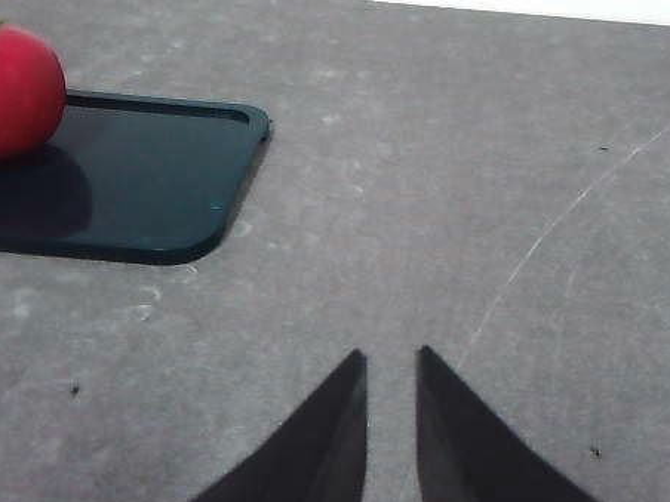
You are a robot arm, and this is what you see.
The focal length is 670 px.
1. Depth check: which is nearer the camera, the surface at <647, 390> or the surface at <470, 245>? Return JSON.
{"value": "surface at <647, 390>"}
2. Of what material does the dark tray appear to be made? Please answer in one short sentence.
The dark tray appears to be made of plastic.
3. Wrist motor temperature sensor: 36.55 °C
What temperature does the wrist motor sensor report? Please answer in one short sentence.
The wrist motor sensor reports a temperature of 36.55 °C.
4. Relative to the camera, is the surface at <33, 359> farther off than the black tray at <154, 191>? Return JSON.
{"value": false}
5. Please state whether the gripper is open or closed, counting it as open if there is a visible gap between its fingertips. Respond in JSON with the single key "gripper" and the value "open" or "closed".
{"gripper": "open"}
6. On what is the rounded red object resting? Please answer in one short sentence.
The rounded red object is resting on the dark tray.
